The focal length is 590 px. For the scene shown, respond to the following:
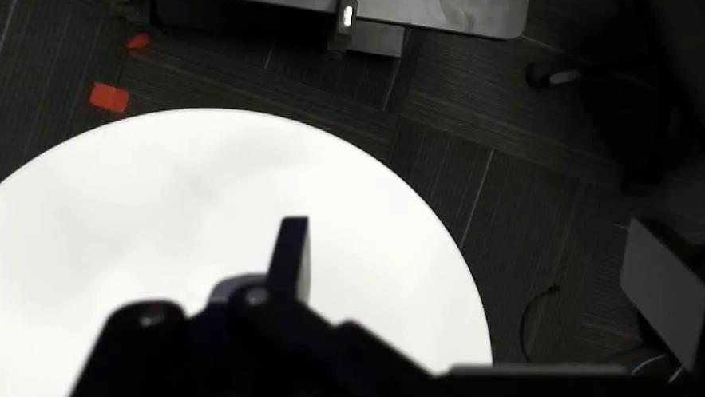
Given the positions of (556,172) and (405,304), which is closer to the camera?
(405,304)

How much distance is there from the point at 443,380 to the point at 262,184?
1.735 ft

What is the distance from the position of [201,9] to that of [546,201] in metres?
0.95

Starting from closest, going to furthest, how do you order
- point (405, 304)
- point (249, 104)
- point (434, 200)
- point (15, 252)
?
point (15, 252) < point (405, 304) < point (249, 104) < point (434, 200)

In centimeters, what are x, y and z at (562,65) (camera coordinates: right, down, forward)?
(52.3, -33.3, 144.5)

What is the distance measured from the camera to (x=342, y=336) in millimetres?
97

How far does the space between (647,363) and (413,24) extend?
1.34 meters

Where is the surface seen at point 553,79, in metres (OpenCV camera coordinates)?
(0.472, -0.280, 1.363)

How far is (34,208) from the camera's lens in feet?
1.87

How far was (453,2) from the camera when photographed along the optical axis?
1.995ft

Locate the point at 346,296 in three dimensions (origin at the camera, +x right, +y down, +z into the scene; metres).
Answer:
(-0.007, 0.105, 0.635)

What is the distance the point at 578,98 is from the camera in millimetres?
1464

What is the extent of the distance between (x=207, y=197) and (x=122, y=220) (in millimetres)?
86

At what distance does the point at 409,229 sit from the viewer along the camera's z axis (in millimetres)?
639

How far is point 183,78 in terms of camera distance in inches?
50.56

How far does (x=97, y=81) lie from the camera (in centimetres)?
125.1

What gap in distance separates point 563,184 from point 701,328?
1434 millimetres

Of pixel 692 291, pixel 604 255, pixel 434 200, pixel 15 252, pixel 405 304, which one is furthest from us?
pixel 604 255

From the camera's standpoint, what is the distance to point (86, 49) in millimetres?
1241

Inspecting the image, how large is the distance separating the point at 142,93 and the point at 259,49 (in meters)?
0.27

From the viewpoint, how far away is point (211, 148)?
0.59 metres

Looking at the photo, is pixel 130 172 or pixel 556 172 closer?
pixel 130 172

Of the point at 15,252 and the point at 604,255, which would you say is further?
the point at 604,255
